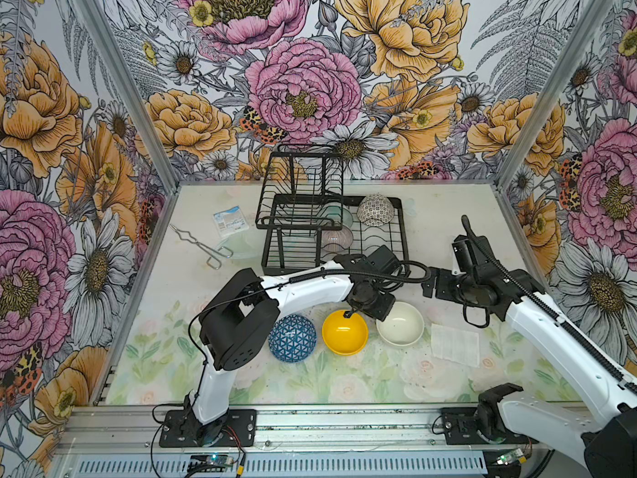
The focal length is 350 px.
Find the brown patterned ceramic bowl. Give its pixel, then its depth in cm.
(374, 210), 112.0 cm
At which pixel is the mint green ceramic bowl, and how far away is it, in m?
(336, 214), 0.818 m
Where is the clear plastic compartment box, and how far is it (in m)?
(455, 345), 0.872 m
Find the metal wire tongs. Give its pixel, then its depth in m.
(214, 255), 1.048 m
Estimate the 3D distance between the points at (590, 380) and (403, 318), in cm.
46.8
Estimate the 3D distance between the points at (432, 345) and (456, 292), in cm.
23.6
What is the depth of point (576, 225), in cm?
92.4
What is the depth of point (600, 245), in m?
0.846
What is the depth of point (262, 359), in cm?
85.4
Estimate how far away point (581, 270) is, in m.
0.905
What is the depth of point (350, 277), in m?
0.628
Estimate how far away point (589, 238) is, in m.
0.881
